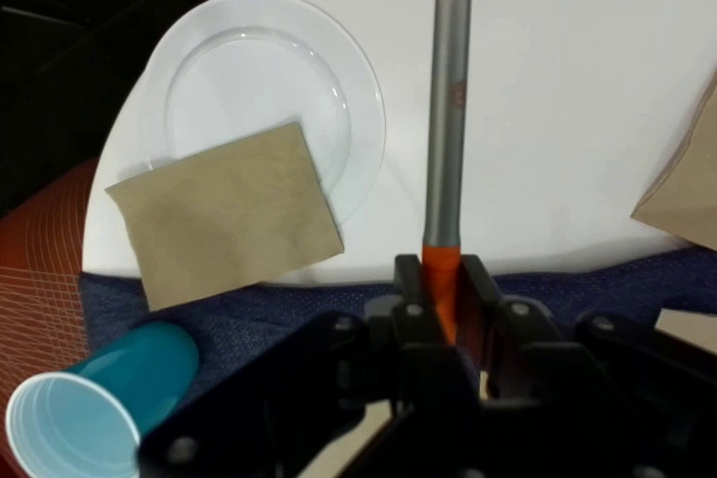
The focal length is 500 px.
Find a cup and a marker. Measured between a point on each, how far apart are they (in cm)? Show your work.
Cup: pixel (142, 374), depth ≈ 34.6 cm
Marker: pixel (447, 122), depth ≈ 14.9 cm
Gap in the image plane ≈ 21.4 cm
Depth gap = 34.6 − 14.9 = 19.7 cm
Straight-line distance = √(gap in the image plane² + depth gap²) = √(21.4² + 19.7²) = 29.1 cm
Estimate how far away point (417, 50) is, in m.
0.327
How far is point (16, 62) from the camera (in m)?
1.162
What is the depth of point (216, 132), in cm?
36.3
